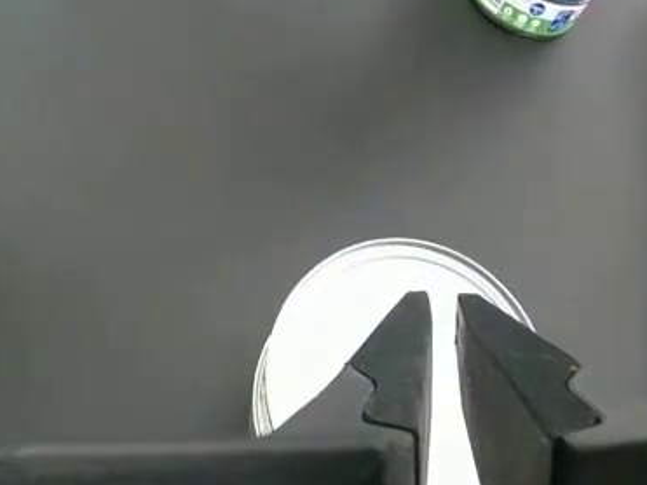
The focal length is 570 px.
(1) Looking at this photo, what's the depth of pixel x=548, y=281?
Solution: 27.5cm.
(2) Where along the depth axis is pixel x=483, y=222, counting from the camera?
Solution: 28.3cm.
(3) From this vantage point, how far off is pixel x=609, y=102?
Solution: 35.2cm.
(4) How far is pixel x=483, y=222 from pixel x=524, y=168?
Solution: 5.0cm.
